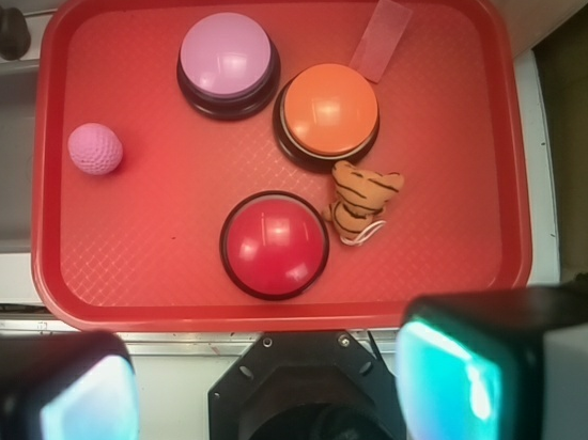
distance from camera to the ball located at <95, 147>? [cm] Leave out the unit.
25.7
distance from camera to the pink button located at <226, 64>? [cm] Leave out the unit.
26.7
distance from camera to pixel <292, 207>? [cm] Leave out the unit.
26.9
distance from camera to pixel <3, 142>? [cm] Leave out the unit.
29.2
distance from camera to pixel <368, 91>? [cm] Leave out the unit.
27.5
